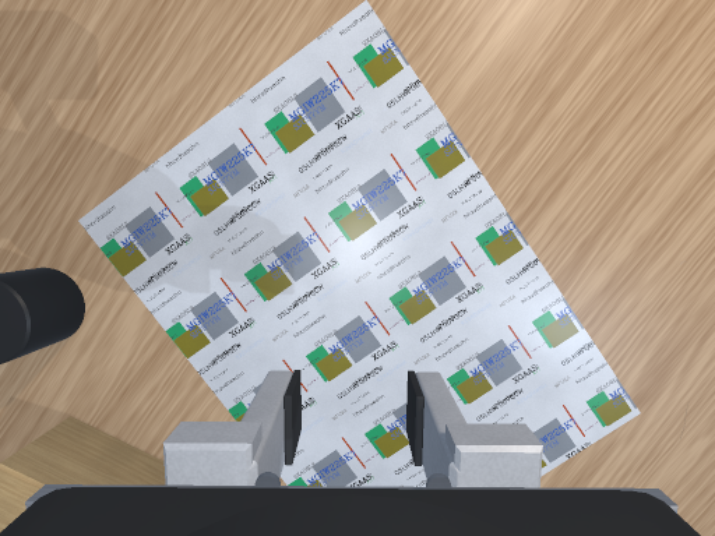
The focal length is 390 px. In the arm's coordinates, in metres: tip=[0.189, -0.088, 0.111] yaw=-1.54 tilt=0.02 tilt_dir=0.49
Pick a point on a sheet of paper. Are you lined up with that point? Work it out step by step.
Sheet of paper: pixel (354, 267)
Where the gripper would land: (356, 324)
Offset right in the picture ≈ -0.001 m
Offset up in the picture ≈ 0.035 m
Picture right, in the arm's axes = (cos(yaw), sin(yaw)) = (cos(-1.54), sin(-1.54)) = (0.031, -1.000)
Picture up, in the arm's axes = (-sin(yaw), cos(yaw)) = (1.000, 0.031)
Move = offset right * picture right + offset up * picture up = -0.001 * (0.031, -1.000) + 0.035 * (1.000, 0.031) = (0.035, 0.002) m
Goal = tip + move = (0.189, -0.088) + (0.035, 0.002) = (0.224, -0.086) m
Distance to move = sqrt(0.035^2 + 0.002^2) = 0.035 m
Lined up (within 0.02 m)? 0.035 >= 0.02, so no
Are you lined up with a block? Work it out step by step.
Block: pixel (73, 464)
Where the gripper would land: (356, 324)
Offset right in the picture ≈ -0.155 m
Offset up in the picture ≈ -0.073 m
Picture right, in the arm's axes = (cos(yaw), sin(yaw)) = (cos(-1.54), sin(-1.54)) = (0.031, -1.000)
Picture up, in the arm's axes = (-sin(yaw), cos(yaw)) = (1.000, 0.031)
Move = offset right * picture right + offset up * picture up = -0.155 * (0.031, -1.000) + (-0.073) * (1.000, 0.031) = (-0.078, 0.153) m
Goal = tip + move = (0.189, -0.088) + (-0.078, 0.153) = (0.111, 0.065) m
Distance to move = sqrt((-0.078)^2 + 0.153^2) = 0.172 m
Lined up (within 0.02 m)? 0.172 >= 0.02, so no
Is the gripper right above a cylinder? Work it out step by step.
Cylinder: pixel (37, 310)
Where the gripper would land: (356, 324)
Offset right in the picture ≈ -0.165 m
Offset up in the picture ≈ 0.014 m
Picture right, in the arm's axes = (cos(yaw), sin(yaw)) = (cos(-1.54), sin(-1.54)) = (0.031, -1.000)
Picture up, in the arm's axes = (-sin(yaw), cos(yaw)) = (1.000, 0.031)
Move = offset right * picture right + offset up * picture up = -0.165 * (0.031, -1.000) + 0.014 * (1.000, 0.031) = (0.009, 0.165) m
Goal = tip + move = (0.189, -0.088) + (0.009, 0.165) = (0.198, 0.077) m
Distance to move = sqrt(0.009^2 + 0.165^2) = 0.165 m
Lined up (within 0.02 m)? 0.165 >= 0.02, so no
